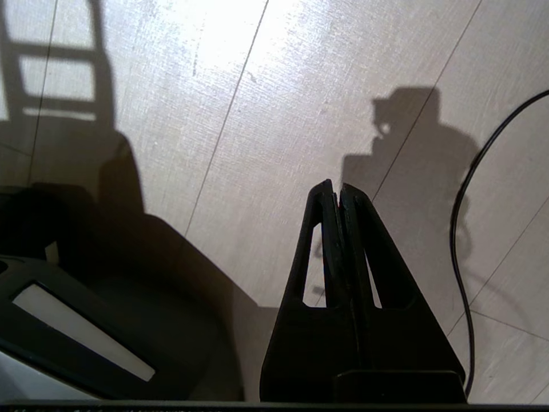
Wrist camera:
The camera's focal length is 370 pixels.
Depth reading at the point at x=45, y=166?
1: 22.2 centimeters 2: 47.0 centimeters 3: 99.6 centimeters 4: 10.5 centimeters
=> 2
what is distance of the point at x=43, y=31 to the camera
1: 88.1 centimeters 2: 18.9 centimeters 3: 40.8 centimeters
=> 3
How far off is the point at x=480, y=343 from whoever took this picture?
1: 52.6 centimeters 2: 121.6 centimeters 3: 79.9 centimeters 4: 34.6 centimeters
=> 1
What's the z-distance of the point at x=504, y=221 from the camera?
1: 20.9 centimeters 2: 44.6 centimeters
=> 2
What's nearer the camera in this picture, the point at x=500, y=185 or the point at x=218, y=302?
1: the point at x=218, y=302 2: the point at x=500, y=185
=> 2
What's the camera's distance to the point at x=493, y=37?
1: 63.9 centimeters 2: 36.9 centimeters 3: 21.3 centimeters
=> 2
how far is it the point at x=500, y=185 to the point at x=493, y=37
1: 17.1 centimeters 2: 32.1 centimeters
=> 1
